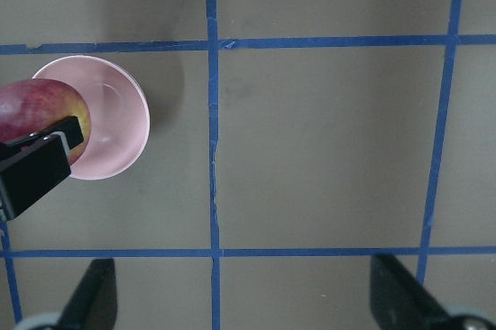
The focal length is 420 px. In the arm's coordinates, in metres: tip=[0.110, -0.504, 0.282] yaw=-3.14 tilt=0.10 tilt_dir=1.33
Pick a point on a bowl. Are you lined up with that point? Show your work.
Bowl: pixel (114, 97)
Spot straight below the gripper: (228, 117)
Offset right in the picture ≈ -0.119 m
Offset up in the picture ≈ 0.023 m
Picture right, in the arm's axes = (cos(yaw), sin(yaw)) = (cos(-3.14), sin(-3.14)) = (-1.000, -0.002)
Picture up, in the arm's axes = (-sin(yaw), cos(yaw)) = (0.002, -1.000)
Move = offset right × picture right + offset up × picture up = -0.119 × (-1.000, -0.002) + 0.023 × (0.002, -1.000) = (0.119, -0.023) m
New position = tip + move = (0.110, -0.504) + (0.119, -0.023) = (0.229, -0.527) m
Distance to move = √(0.119² + (-0.023)²) = 0.121 m
Lined up (within 0.02 m)? 0.121 ≥ 0.02, so no
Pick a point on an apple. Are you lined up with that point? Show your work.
Apple: pixel (25, 106)
Spot straight below the gripper: (228, 117)
Offset right in the picture ≈ -0.142 m
Offset up in the picture ≈ 0.040 m
Picture right, in the arm's axes = (cos(yaw), sin(yaw)) = (cos(-3.14), sin(-3.14)) = (-1.000, -0.002)
Picture up, in the arm's axes = (-sin(yaw), cos(yaw)) = (0.002, -1.000)
Move = offset right × picture right + offset up × picture up = -0.142 × (-1.000, -0.002) + 0.040 × (0.002, -1.000) = (0.142, -0.040) m
New position = tip + move = (0.110, -0.504) + (0.142, -0.040) = (0.252, -0.544) m
Distance to move = √(0.142² + (-0.040)²) = 0.148 m
Lined up (within 0.02 m)? 0.148 ≥ 0.02, so no
